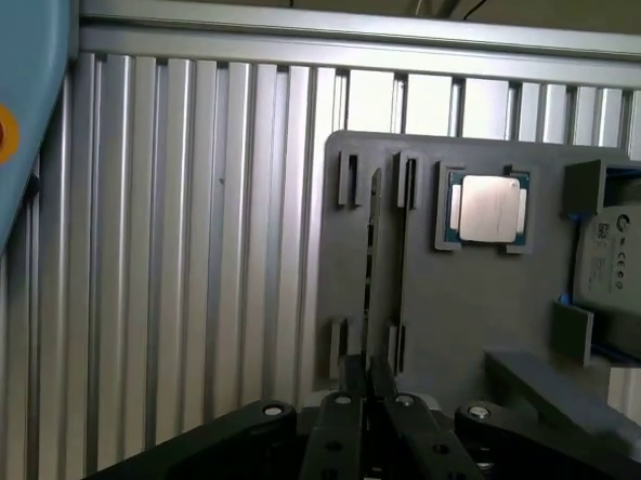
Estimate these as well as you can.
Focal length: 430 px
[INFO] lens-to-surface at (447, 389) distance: 11.4 inches
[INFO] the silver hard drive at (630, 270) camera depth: 9.2 inches
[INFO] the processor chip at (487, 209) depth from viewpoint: 10.7 inches
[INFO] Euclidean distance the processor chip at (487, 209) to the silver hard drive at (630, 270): 3.4 inches
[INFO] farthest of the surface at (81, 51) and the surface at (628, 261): The surface at (81, 51)
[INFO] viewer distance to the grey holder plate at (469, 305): 11.3 inches
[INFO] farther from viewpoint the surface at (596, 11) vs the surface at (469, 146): The surface at (596, 11)
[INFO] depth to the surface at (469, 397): 11.5 inches
